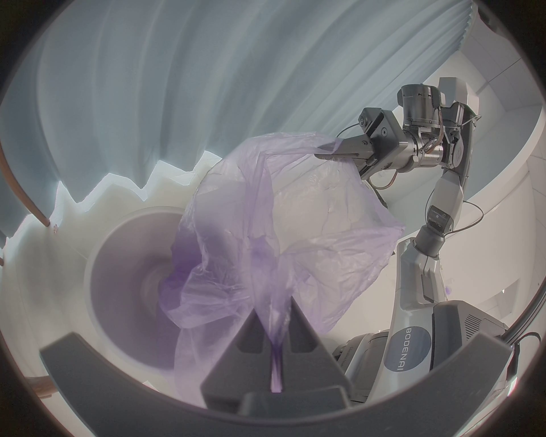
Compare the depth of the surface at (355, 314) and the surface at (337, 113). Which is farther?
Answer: The surface at (337, 113)
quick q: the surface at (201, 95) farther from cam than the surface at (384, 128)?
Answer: Yes
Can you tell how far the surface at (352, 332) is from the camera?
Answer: 571 mm
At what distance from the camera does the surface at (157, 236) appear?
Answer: 224 mm
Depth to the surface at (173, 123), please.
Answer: 331 mm
